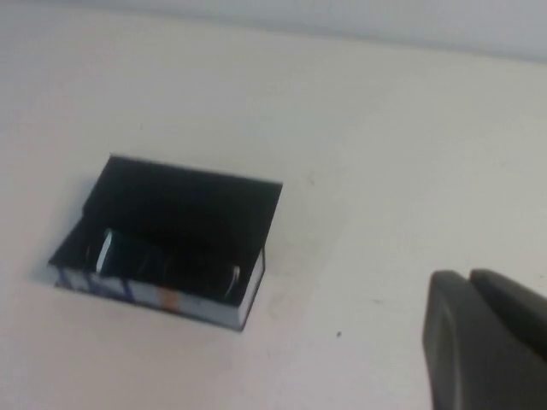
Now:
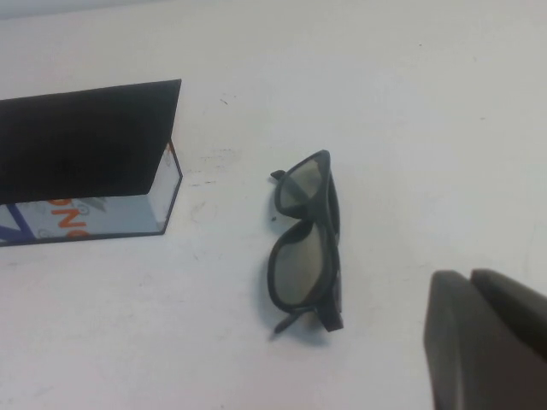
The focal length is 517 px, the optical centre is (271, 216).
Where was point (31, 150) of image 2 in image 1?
[144, 225]
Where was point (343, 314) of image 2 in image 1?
out of view
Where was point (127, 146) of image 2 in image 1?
[228, 245]
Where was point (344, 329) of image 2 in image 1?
out of view
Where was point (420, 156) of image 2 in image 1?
hidden
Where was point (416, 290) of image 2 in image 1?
out of view
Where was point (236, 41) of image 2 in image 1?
[331, 97]
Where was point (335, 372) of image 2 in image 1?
out of view
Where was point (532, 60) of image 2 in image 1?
out of view
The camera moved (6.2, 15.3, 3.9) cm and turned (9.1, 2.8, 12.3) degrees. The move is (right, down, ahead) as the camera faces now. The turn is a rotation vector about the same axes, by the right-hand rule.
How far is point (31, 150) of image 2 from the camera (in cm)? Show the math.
In image 1: (144, 225)
Lens distortion: small
Without the rotation = (144, 225) rotated by (-9.1, -2.8, -12.3) degrees = (128, 339)
Shift in y = 339 - 150 = 189 px
Pixels from centre = 339 - 216 = 123 px
Depth = (focal length × move down - pixels from centre × move ahead) / shift = (517 × 15.3 - 123 × 3.9) / 189 = (7910.1 - 479.7) / 189 = 7430.4 / 189 = 39.3 cm
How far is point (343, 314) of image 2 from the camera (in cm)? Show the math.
In image 1: out of view, so can't triangulate
Depth by eye ≈ 29.9 cm
